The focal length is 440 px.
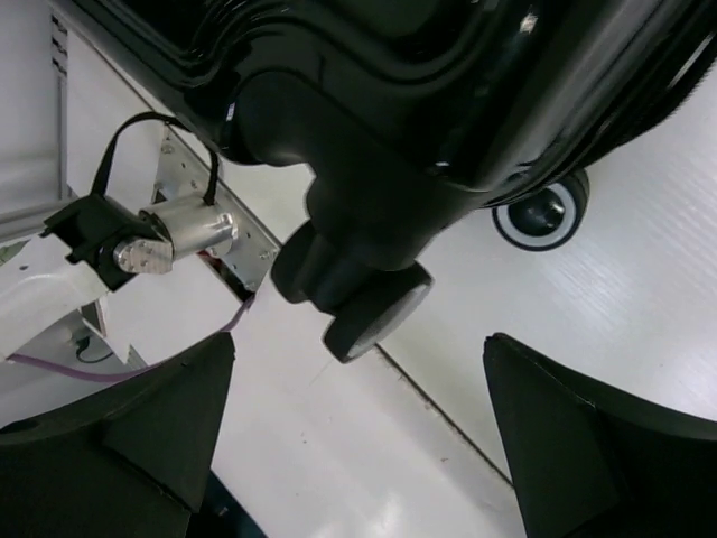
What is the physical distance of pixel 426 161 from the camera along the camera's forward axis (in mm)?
112

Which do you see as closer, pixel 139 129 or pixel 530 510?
pixel 530 510

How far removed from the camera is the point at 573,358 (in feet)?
1.131

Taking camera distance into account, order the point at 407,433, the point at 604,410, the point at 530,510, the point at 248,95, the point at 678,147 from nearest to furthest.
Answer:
the point at 604,410 → the point at 530,510 → the point at 248,95 → the point at 678,147 → the point at 407,433

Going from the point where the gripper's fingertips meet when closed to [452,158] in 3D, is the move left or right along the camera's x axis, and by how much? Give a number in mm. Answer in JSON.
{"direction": "right", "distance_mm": 24}

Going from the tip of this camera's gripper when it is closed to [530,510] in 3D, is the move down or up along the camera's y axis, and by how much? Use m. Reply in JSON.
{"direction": "down", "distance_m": 0.037}

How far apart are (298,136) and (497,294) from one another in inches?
10.48

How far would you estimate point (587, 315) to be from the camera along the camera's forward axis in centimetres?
32.5

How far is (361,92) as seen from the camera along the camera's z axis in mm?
114

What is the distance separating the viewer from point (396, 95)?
10.8cm

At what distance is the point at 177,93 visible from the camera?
15.1 cm

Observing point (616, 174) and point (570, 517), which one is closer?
point (570, 517)

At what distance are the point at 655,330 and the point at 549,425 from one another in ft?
0.849

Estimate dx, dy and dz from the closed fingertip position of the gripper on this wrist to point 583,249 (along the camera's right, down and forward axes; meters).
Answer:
(0.154, -0.039, 0.158)

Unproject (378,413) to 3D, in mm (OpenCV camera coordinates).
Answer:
(13, 160, 508)

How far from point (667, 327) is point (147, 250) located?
450 mm

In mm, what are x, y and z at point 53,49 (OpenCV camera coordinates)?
(-437, -313, 608)

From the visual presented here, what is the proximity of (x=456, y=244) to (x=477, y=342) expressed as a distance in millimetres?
92

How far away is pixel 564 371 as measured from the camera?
102mm

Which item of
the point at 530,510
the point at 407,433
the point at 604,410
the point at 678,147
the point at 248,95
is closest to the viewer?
the point at 604,410

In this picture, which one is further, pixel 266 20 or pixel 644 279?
pixel 644 279

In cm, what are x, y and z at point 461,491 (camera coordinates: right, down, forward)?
(10.3, 23.8, 48.0)

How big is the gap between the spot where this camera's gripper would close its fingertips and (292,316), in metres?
0.388

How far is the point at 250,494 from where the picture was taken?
0.827 meters

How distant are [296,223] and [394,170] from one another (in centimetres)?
35.7

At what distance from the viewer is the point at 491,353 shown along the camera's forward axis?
5.49 inches

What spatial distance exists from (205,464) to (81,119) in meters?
0.691
